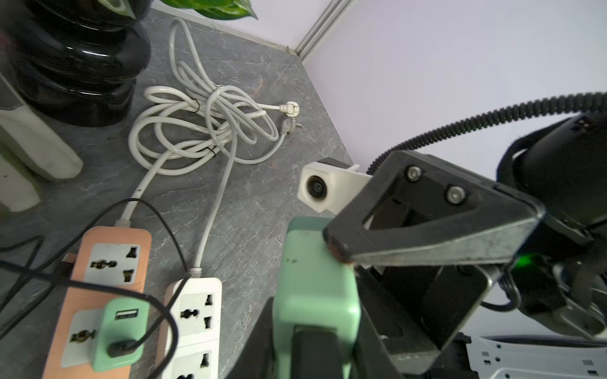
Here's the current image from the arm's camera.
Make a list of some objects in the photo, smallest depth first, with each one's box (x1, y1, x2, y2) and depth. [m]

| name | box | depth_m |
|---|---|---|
| white plastic object | [85, 243, 141, 286] | 0.188 |
| orange power strip | [43, 226, 151, 379] | 0.189 |
| white plastic object | [280, 101, 300, 117] | 0.475 |

